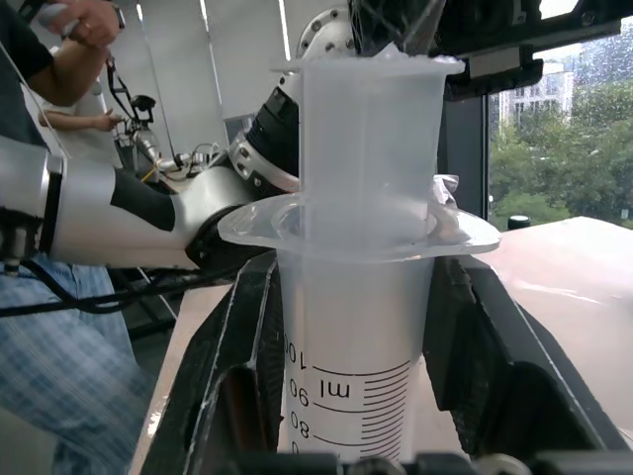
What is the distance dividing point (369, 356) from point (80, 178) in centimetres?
20.9

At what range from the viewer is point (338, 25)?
8.22 inches

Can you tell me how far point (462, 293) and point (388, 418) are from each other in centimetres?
3.8

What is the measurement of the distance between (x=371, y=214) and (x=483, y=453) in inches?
1.77

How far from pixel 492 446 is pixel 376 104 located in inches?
2.38

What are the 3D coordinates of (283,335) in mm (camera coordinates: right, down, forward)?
(-6, 22, 87)

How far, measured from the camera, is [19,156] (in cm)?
21.2

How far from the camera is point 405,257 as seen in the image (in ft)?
0.237

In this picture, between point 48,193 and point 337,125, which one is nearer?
point 337,125

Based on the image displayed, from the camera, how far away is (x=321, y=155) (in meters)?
0.071

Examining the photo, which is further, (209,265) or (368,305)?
(209,265)

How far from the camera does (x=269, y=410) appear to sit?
0.067 metres

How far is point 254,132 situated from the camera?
9.78 inches

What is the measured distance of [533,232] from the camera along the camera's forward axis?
1.994ft

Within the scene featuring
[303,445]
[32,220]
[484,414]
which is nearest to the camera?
[484,414]

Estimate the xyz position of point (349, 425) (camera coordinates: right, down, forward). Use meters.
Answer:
(0.009, 0.042, 0.087)

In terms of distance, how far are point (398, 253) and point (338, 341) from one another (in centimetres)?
2.3

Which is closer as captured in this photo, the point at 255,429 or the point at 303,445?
the point at 255,429

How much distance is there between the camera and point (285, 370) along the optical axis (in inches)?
3.59

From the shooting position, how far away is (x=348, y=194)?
0.235 ft

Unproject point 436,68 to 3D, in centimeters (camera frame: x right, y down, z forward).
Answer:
(2.2, -2.9, 6.7)

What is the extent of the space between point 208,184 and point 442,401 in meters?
0.215

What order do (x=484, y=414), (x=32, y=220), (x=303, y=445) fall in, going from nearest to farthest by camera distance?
(x=484, y=414), (x=303, y=445), (x=32, y=220)
